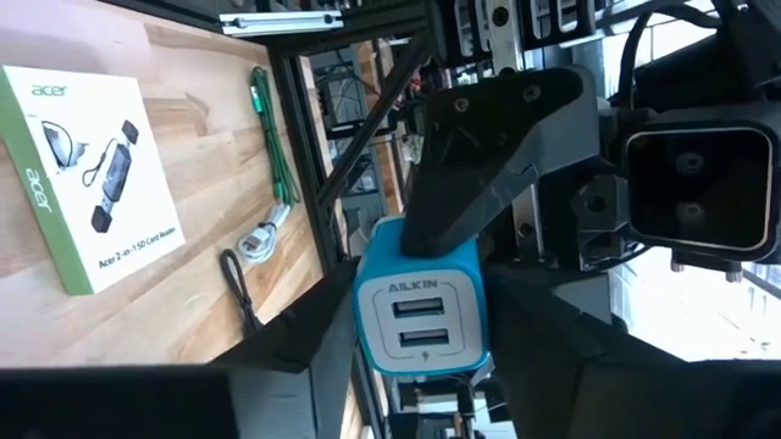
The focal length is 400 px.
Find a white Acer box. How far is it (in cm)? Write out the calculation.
Location: (92, 172)
Edge pixels: (57, 70), (120, 279)
Size in pixels = √((120 - 57)² + (279 - 70)²) = 218 px
Real size ≈ 11.5 cm
Distance from the camera = focal length × real size / size in pixels = 400 × 11.5 / 218 = 21.1 cm
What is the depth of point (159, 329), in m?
0.267
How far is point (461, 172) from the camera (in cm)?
11.5
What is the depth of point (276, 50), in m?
0.513
